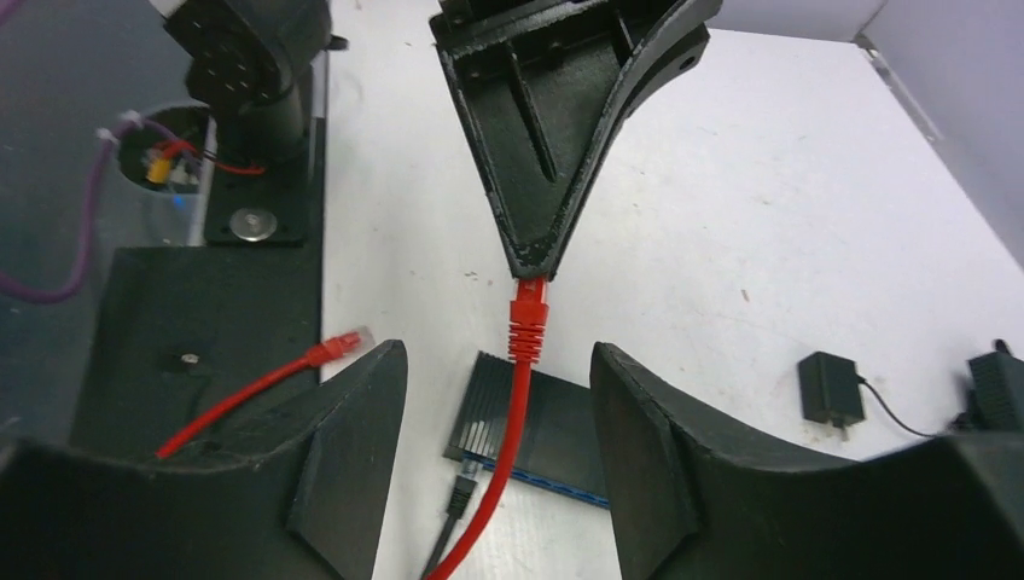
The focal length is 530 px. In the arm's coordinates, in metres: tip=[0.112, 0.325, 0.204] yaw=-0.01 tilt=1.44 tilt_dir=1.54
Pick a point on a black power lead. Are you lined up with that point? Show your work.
Black power lead: at (464, 486)
Spot straight below the gripper: (437, 495)
Error right in the image ~ 0.014 m
Error up in the image ~ 0.002 m
Image right, in the arm's axes = (cos(yaw), sin(yaw)) = (cos(-0.01), sin(-0.01)) = (1.000, -0.010)
Image up, in the arm's axes = (-sin(yaw), cos(yaw)) = (0.010, 1.000)
Move = error right * image right + error up * image up = 0.014 * (1.000, -0.010) + 0.002 * (0.010, 1.000) = (0.014, 0.002) m
Target = tip + move = (0.112, 0.325) + (0.014, 0.002) = (0.126, 0.327) m
Distance to move = sqrt(0.014**2 + 0.002**2) = 0.014 m
Lined up (within 0.02 m)? 0.014 < 0.02, so yes
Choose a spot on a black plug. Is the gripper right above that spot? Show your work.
Black plug: at (830, 380)
Spot straight below the gripper: (437, 495)
Error right in the image ~ 0.285 m
Error up in the image ~ 0.088 m
Image right, in the arm's axes = (cos(yaw), sin(yaw)) = (cos(-0.01), sin(-0.01)) = (1.000, -0.010)
Image up, in the arm's axes = (-sin(yaw), cos(yaw)) = (0.010, 1.000)
Move = error right * image right + error up * image up = 0.285 * (1.000, -0.010) + 0.088 * (0.010, 1.000) = (0.286, 0.085) m
Target = tip + move = (0.112, 0.325) + (0.286, 0.085) = (0.398, 0.410) m
Distance to move = sqrt(0.286**2 + 0.085**2) = 0.298 m
Lined up (within 0.02 m)? 0.298 >= 0.02, so no
